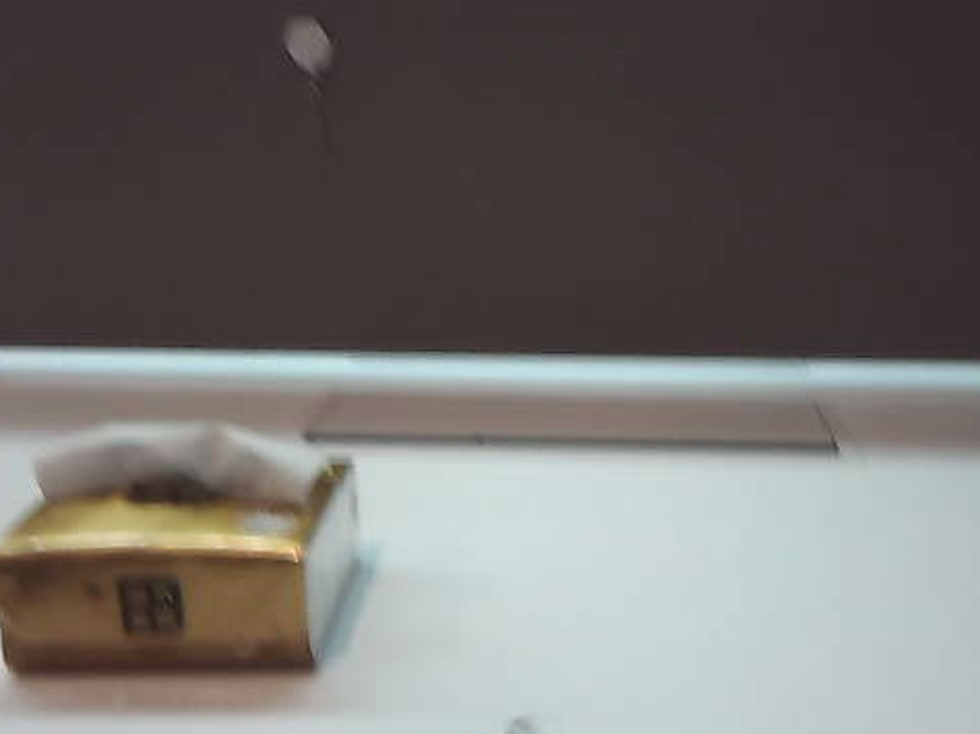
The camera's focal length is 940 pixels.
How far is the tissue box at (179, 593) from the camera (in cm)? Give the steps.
Real size ≈ 7.7 cm
Opposite edges: (166, 495), (190, 667)
Size in the image = √((190 - 166)² + (667 - 495)²) = 174 px
Depth = focal length · real size / size in the image = 940 · 7.7 / 174 = 41.6 cm
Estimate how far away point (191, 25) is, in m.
0.670
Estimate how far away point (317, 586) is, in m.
0.427
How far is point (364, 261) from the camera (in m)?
0.730
